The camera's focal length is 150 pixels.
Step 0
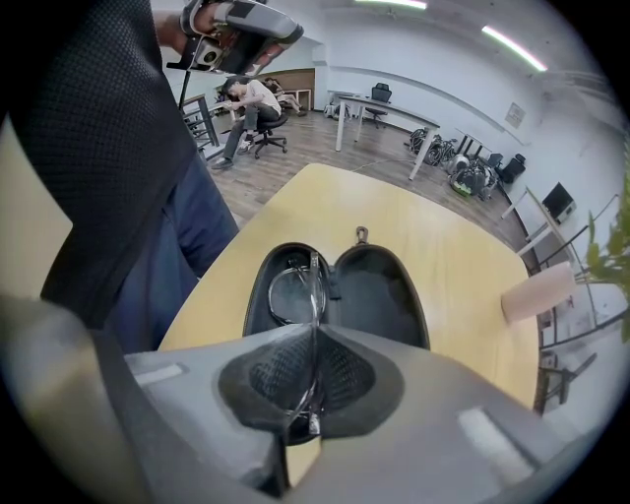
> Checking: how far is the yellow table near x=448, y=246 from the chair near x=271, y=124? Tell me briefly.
Straight line: 235.5 cm.
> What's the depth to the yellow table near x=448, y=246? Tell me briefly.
Approximately 19.9 cm.
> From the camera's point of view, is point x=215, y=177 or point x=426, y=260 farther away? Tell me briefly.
Point x=215, y=177 is the farther one.
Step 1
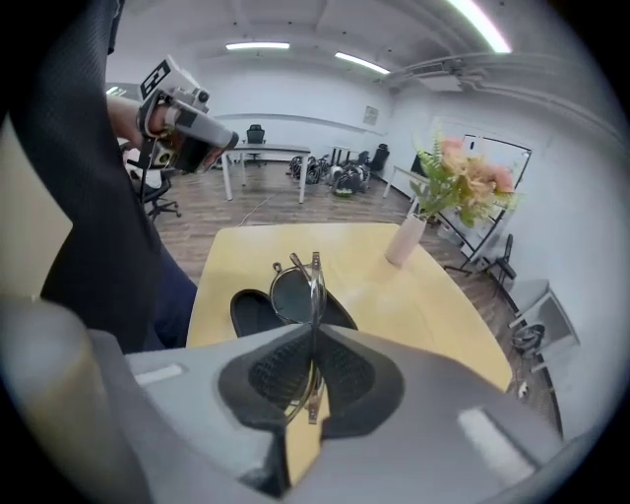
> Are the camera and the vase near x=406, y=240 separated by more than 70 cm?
no
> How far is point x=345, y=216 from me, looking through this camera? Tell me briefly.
Approximately 218.0 cm.
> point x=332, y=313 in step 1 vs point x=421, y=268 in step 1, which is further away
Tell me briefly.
The more distant is point x=421, y=268 in step 1.
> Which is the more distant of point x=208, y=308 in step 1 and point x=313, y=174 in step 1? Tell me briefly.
Point x=313, y=174 in step 1, by depth.
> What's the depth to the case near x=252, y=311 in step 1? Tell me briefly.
Looks like 19.8 cm.
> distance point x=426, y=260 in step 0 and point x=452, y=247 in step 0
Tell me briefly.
Looks like 7.5 cm.
